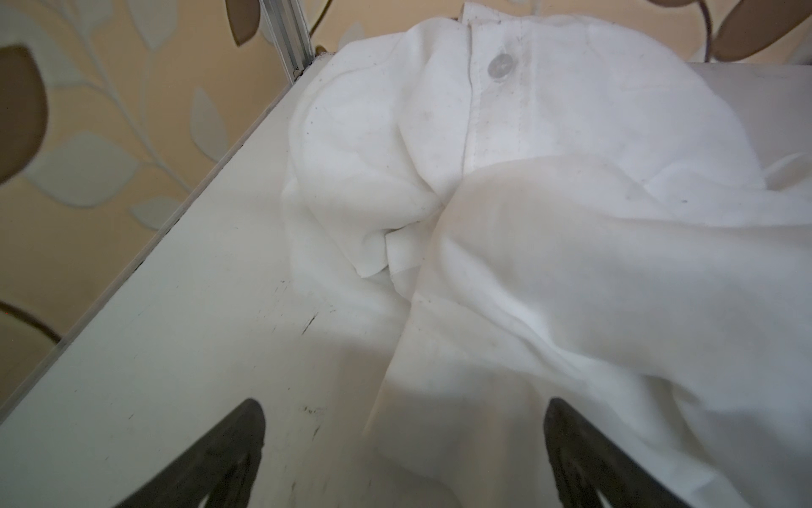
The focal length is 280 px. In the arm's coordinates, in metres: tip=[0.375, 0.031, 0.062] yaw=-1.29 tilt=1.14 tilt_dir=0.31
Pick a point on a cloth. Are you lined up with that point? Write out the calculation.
Cloth: pixel (613, 290)
Going straight down, the gripper lands at: (408, 439)
Gap right in the image ≈ 0.063 m
Gap up in the image ≈ 0.024 m
Image right, in the arm's axes = (cos(yaw), sin(yaw)) = (cos(-1.29), sin(-1.29)) = (0.277, -0.961)
Image up, in the arm's axes = (-sin(yaw), cos(yaw)) = (0.961, 0.277)
Move = gap right × image right + gap up × image up = 0.063 × (0.277, -0.961) + 0.024 × (0.961, 0.277) = (0.041, -0.054) m
Target = tip + move = (0.375, 0.031) + (0.041, -0.054) = (0.416, -0.023) m
Length of the move = √(0.041² + (-0.054)²) = 0.068 m
Lined up (within 0.02 m)? 0.068 ≥ 0.02, so no
